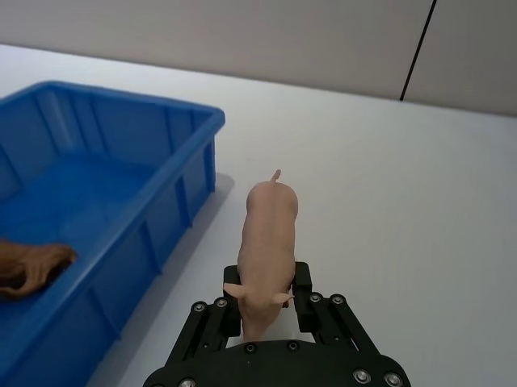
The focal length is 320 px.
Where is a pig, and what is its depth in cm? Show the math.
Location: (268, 229)
Endpoints: (240, 250), (294, 264)
Apparent size = √((294 − 240)² + (264 − 250)²) = 56 px
True size ≈ 2.9 cm
Distance = focal length × true size ÷ apparent size = 320 × 2.9 ÷ 56 = 16.6 cm
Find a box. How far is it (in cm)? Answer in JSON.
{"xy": [194, 117], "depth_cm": 26.4}
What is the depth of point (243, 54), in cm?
49.8
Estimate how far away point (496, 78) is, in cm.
42.7
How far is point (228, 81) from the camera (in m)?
0.50
